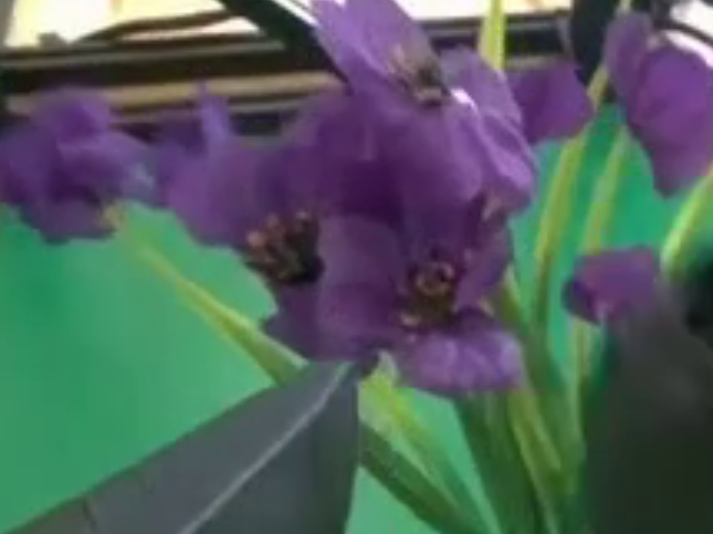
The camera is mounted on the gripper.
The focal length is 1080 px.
Given the point at (51,489) and the point at (412,194), return the one closer to the camera. Answer: point at (412,194)
what's the real distance the point at (51,489) to the point at (296,283)
I need it in millimetres. Leave out the unit. Answer: 369
From this vantage point, how far off is the point at (250,117) (millimetres)? Leave out the unit. Answer: 627
What's the depth of the point at (296,283) in this frame (millimetres)? Leave out the unit. Answer: 158
Depth reading at the point at (286,247) (millimetres)? Leave out the unit. Answer: 158
How much farther from the camera is the point at (701,131) than the point at (373,353) (millimetres)? Leave out the unit. Answer: 42
